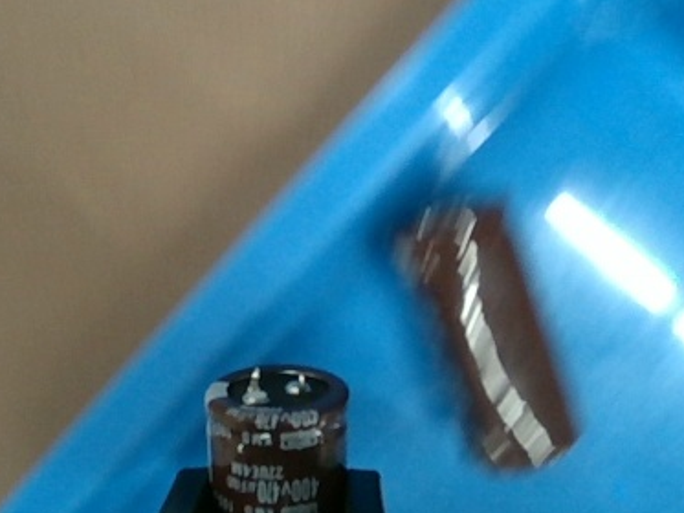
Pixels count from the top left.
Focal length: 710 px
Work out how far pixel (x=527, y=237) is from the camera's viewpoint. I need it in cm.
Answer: 18.1 cm.
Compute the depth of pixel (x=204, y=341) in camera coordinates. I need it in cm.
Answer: 15.4 cm.
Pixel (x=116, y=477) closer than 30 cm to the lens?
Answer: Yes.
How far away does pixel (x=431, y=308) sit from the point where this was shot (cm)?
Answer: 16.4 cm.
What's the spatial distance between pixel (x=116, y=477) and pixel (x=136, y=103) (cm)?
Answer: 9.2 cm.
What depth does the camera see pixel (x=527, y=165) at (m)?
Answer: 0.177 m.
